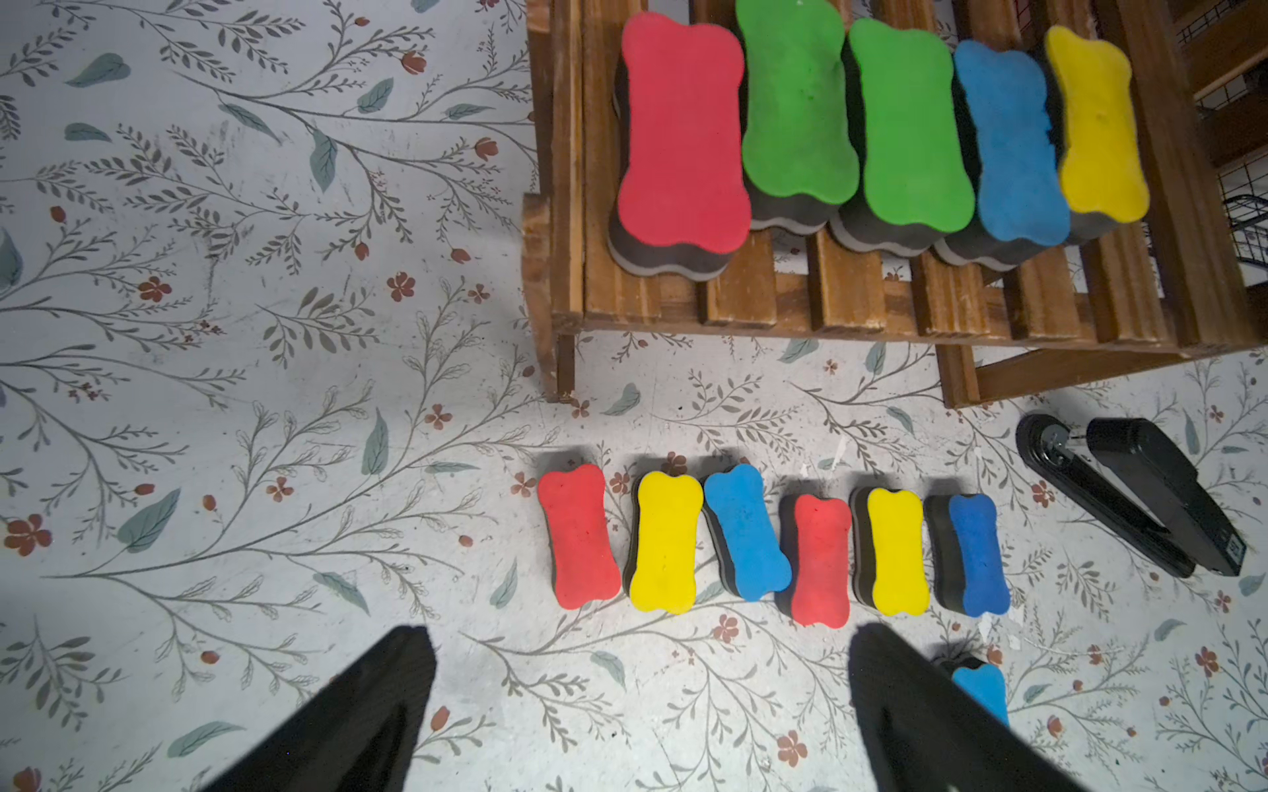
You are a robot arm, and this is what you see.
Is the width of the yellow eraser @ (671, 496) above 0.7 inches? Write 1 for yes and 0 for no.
1
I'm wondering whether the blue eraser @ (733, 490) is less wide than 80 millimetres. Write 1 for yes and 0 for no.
1
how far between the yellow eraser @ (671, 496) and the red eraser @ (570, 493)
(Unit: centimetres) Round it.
6 centimetres
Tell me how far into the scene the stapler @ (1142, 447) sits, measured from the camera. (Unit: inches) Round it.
11 inches
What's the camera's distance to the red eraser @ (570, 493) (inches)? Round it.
10 inches
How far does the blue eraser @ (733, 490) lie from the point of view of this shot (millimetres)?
265 millimetres
